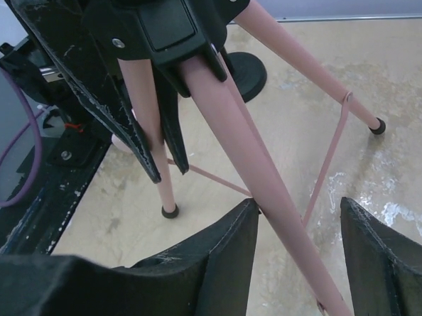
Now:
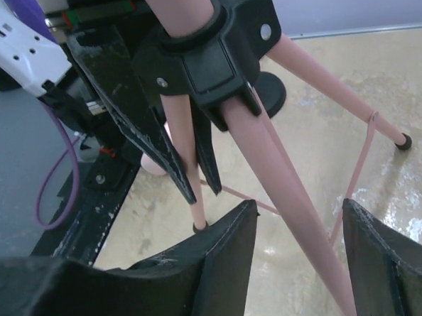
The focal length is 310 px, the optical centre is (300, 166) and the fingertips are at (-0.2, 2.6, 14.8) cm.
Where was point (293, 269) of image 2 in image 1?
[268, 250]
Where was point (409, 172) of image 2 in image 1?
[386, 158]
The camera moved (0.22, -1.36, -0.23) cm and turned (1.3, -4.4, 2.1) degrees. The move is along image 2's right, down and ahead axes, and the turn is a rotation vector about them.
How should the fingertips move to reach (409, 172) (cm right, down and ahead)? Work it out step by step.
In image 1: (386, 158)
Lens distortion: small
Without the rotation = (386, 158) rotated by (-1.3, 4.4, -2.1) degrees = (412, 161)
Disparity in y = 161 − 172 = -11 px
Pixels from centre = 161 − 166 = -5 px
Depth = (focal length × move down − pixels from centre × move ahead) / disparity = (310 × (-1.36) − (-5) × (-0.23)) / (-11) = (-421.6 − 1.15) / (-11) = -422.75 / (-11) = 38.4 cm
Right of the camera = (x − centre x) × depth / focal length = (409 − 300) × 38.4 / 310 = 13.5 cm
Down from the camera = (y − centre y) × depth / focal length = (172 − 166) × 38.4 / 310 = 0.7 cm
Offset = (right, down, depth) − fingertips = (13.5, 0.7, 38.4) − (-0.2, 2.6, 14.8) = (13.7, -1.9, 23.6) cm
Between the fingers? no
